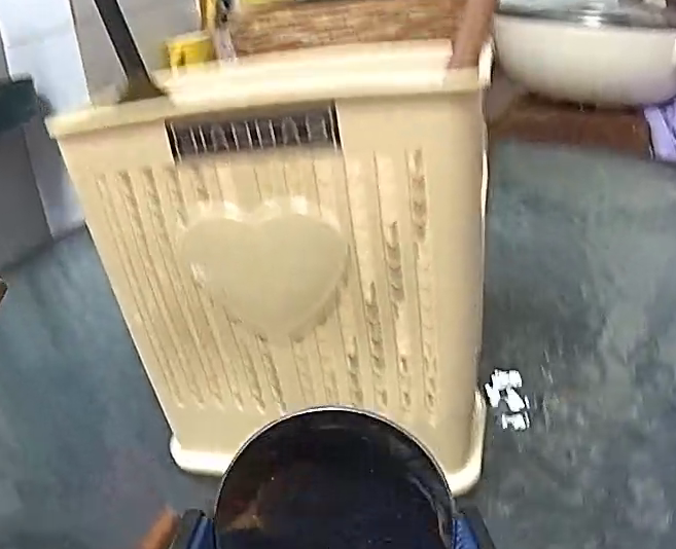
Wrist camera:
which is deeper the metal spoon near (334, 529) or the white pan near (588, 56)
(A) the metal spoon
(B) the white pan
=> B
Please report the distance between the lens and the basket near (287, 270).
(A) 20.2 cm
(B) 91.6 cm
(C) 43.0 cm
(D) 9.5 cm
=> A
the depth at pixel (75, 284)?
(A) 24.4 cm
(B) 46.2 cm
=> B
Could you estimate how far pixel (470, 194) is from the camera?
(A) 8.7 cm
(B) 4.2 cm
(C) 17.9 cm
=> C
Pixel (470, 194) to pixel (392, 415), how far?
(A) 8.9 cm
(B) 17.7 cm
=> A
